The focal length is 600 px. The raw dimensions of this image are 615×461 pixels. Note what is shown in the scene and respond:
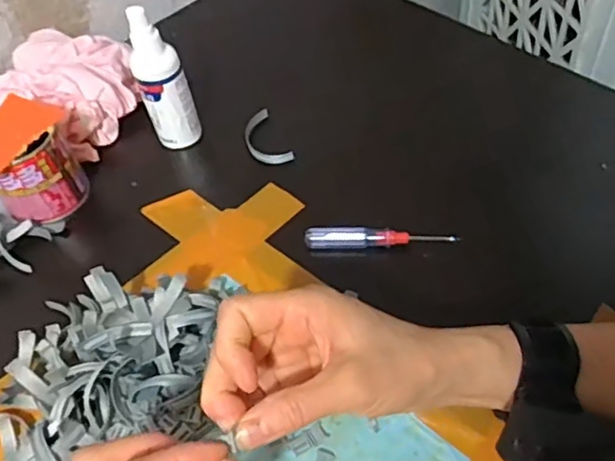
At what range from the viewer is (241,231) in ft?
1.645

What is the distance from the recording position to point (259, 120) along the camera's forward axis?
57.7 centimetres

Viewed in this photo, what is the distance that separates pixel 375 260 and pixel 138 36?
256 millimetres

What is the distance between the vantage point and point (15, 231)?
50.8 cm

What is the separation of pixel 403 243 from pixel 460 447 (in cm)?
16.1

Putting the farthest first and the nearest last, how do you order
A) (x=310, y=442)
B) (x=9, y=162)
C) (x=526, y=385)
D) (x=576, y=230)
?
(x=576, y=230)
(x=9, y=162)
(x=310, y=442)
(x=526, y=385)

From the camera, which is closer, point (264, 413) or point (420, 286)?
point (264, 413)

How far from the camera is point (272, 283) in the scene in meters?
0.463

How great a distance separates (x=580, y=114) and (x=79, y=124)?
494mm

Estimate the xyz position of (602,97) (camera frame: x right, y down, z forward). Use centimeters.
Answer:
(30.4, -13.7, 58.2)

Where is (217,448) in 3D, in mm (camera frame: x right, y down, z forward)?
(-40, 101, 282)

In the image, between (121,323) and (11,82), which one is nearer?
(121,323)

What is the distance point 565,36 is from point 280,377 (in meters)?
0.651

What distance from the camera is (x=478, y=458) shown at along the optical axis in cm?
36.4

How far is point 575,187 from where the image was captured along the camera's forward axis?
25.65 inches

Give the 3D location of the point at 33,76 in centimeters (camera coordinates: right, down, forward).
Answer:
(-23.4, -13.3, 55.2)

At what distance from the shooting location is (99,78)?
560 mm

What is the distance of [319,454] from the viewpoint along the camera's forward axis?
37.9 centimetres

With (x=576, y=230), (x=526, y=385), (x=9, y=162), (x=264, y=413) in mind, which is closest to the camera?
(x=264, y=413)

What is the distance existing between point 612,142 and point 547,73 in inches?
3.96

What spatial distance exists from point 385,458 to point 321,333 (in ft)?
0.400

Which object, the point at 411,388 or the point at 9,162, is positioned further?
the point at 9,162

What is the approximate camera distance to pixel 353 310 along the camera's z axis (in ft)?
1.023
